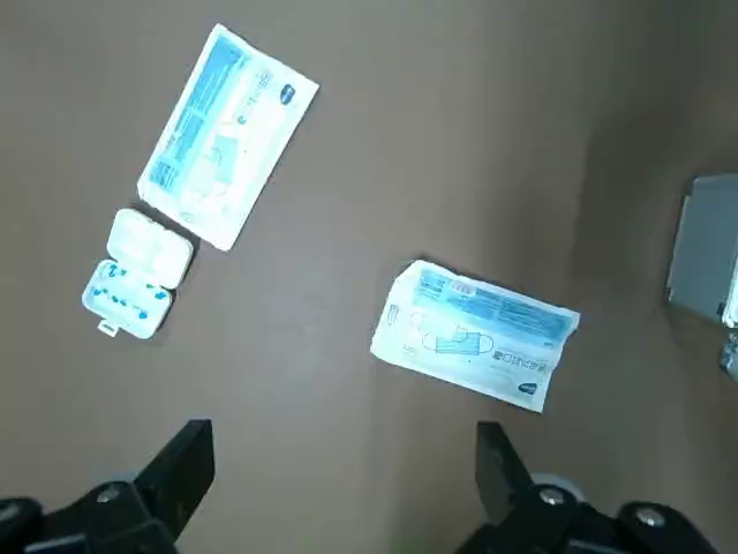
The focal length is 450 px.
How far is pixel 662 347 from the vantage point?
22.81 inches

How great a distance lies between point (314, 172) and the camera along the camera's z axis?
574 millimetres

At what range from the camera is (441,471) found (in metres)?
0.634

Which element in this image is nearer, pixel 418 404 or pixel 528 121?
pixel 528 121

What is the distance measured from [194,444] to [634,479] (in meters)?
0.680

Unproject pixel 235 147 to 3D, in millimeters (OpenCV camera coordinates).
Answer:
(-171, -173, 565)

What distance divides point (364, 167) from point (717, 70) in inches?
16.78

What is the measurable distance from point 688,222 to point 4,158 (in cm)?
88.2

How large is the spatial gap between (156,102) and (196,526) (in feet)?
2.031

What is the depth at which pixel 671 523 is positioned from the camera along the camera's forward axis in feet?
0.283

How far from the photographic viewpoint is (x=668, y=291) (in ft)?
1.849

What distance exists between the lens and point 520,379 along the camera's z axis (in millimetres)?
591

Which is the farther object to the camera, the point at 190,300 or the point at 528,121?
the point at 190,300

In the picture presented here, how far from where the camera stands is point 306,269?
597 millimetres

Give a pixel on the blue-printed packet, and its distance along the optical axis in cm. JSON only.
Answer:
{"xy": [475, 335], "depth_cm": 58.0}

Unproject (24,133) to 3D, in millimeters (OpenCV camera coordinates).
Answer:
(-463, -201, 593)

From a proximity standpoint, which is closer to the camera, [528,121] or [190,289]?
[528,121]

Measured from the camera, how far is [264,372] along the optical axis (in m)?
0.628
